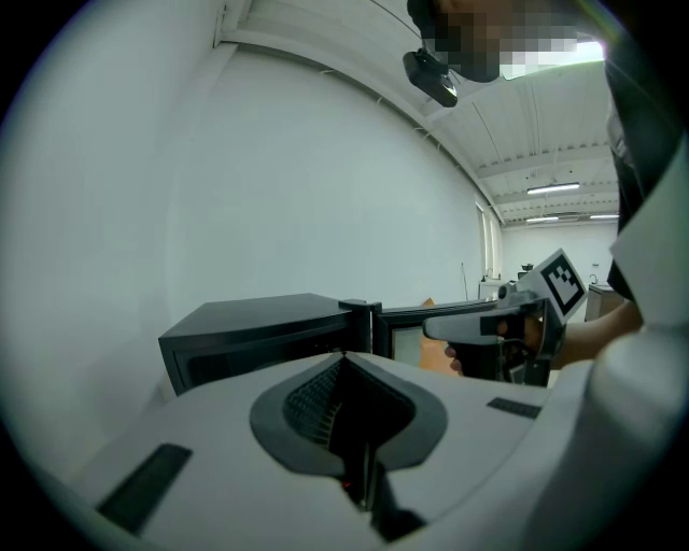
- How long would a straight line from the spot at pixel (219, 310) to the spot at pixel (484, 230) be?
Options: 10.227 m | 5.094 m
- 5.094 m
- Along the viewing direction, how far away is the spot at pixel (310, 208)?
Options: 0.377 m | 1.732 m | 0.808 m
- 0.808 m
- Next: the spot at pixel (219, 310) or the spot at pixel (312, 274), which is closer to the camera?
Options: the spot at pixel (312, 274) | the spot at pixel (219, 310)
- the spot at pixel (219, 310)
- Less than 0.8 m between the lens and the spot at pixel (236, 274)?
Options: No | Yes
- Yes
